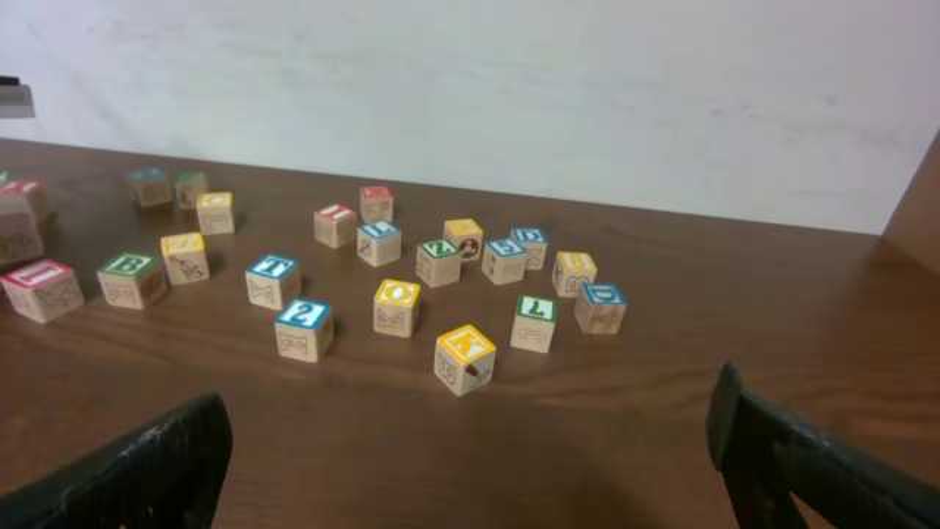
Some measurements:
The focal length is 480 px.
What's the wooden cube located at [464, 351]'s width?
0.043 m
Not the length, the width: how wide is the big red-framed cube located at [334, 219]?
0.038 m
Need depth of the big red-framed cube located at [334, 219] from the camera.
0.447 m
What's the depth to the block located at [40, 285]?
0.326 m
